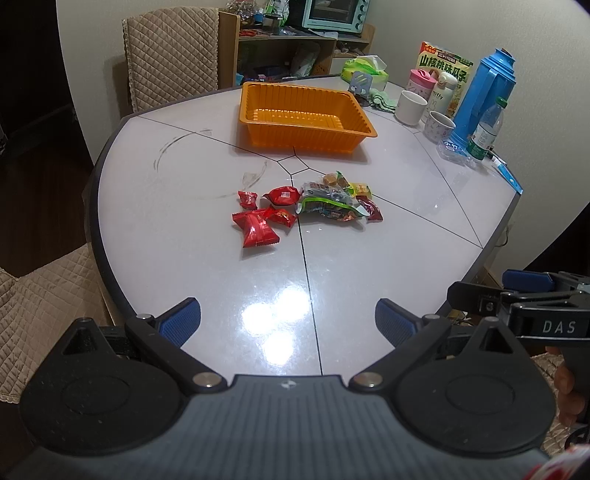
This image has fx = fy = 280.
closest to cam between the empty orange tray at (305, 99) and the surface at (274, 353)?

the surface at (274, 353)

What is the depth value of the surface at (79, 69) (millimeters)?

861 millimeters

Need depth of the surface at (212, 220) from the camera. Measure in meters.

0.410 meters

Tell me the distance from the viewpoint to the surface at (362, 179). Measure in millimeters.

523 millimeters

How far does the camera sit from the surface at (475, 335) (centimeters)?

7.1 centimeters

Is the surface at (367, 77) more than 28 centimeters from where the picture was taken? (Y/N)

Y

